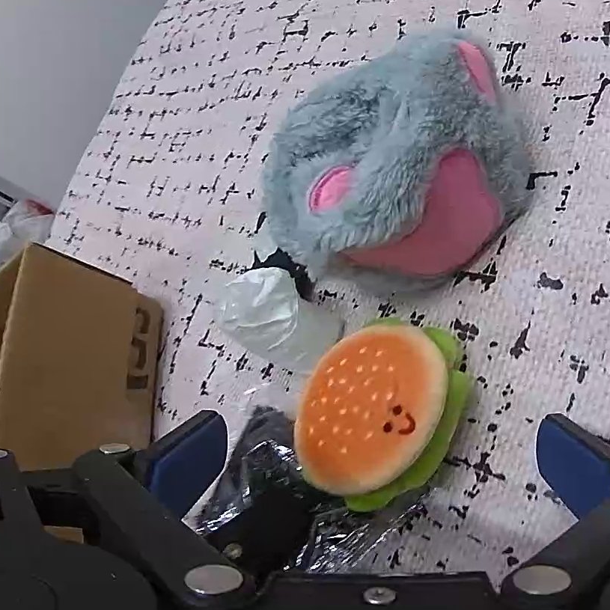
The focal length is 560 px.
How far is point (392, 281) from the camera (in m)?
0.194
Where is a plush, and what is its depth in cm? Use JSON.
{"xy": [398, 167], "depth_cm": 15.5}
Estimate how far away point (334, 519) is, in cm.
17.6
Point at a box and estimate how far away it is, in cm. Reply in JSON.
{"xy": [49, 373], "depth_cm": 24.0}
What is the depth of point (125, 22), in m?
1.314
